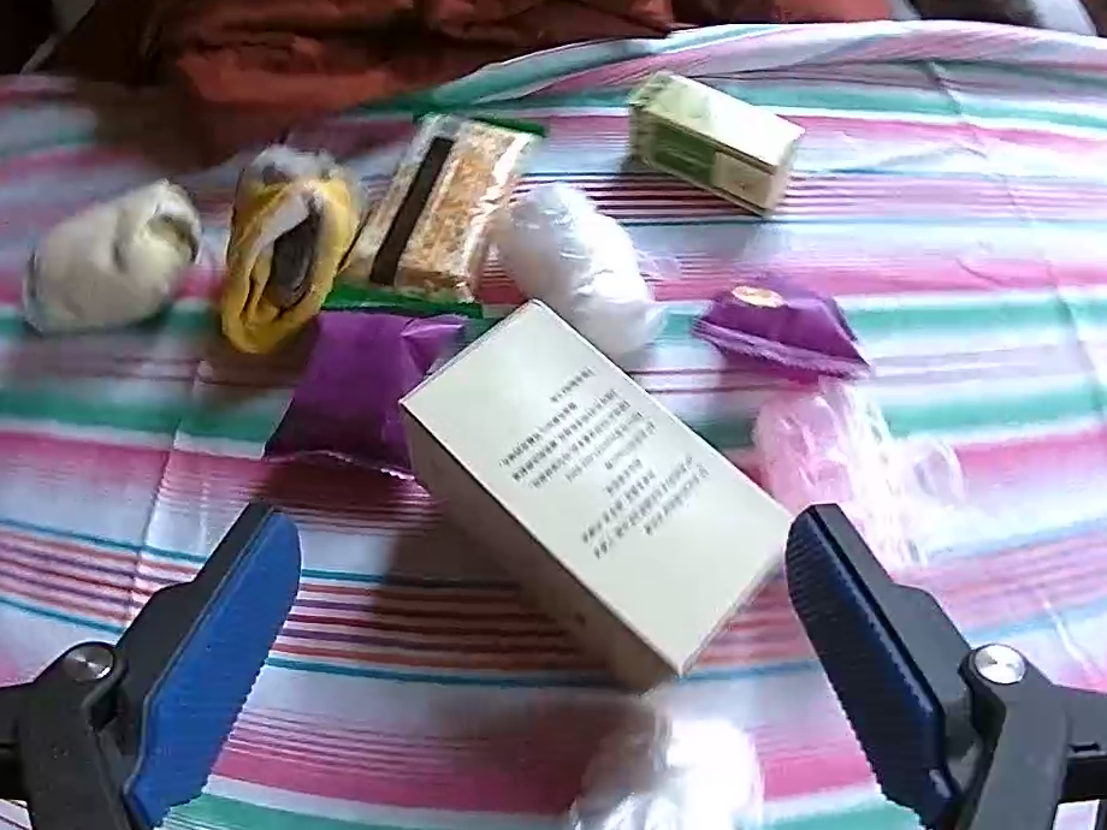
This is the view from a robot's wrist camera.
The purple pouch would end up on which side, left or right, if the picture were turned through 180°?
A: right
B: left
-> A
If the picture were mirrored horizontally, on which side of the white plastic roll would the yellow sock located at (288, 249) show up, left or right?
A: left
B: right
-> B
Looking at a see-through print of this image from the printed side, is the rolled white sock located at (113, 255) to the left or right of the cracker pack?
A: right
B: left
-> B
Would pulling the yellow sock located at (288, 249) to the left bring it closer to the centre of the photo?
A: no
B: yes
-> A
